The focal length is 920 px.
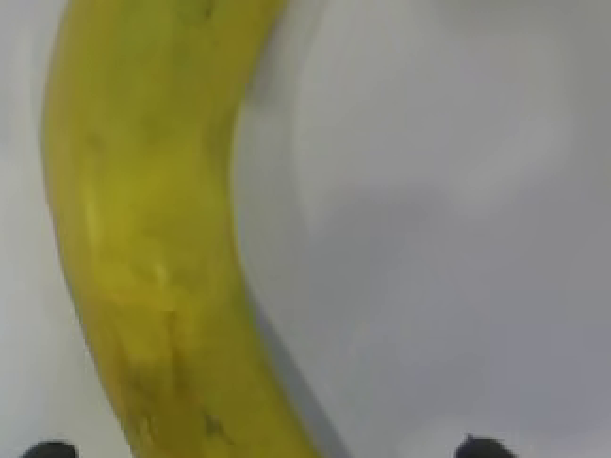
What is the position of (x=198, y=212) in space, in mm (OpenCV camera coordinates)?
(-19, -3, 165)

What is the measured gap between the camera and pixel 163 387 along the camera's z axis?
6.50 inches

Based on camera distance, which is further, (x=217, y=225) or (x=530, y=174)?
(x=530, y=174)

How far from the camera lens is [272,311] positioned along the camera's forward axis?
0.209 m

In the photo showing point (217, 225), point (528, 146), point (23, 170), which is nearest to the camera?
point (217, 225)

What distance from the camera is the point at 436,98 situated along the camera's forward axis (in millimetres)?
210

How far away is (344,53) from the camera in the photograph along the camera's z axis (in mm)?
203

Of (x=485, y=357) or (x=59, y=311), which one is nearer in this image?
(x=59, y=311)

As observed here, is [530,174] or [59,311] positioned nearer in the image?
[59,311]

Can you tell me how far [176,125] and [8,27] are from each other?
0.050 m

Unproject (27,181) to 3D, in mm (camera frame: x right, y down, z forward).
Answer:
(-58, -10, 191)

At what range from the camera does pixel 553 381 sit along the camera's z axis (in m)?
0.229

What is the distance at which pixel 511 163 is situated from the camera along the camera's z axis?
21.7cm

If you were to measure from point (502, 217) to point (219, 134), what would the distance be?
0.082 meters

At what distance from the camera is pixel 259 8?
0.167 meters

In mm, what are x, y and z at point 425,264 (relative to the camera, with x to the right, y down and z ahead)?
(28, 8, 216)

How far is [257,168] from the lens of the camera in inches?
7.98

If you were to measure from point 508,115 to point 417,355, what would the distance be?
0.059 metres

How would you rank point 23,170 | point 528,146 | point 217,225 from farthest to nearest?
1. point 528,146
2. point 23,170
3. point 217,225

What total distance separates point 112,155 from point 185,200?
15mm

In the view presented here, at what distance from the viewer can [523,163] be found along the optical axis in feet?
0.714

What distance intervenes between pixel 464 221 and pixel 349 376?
0.045 metres

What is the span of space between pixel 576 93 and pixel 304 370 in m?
0.089
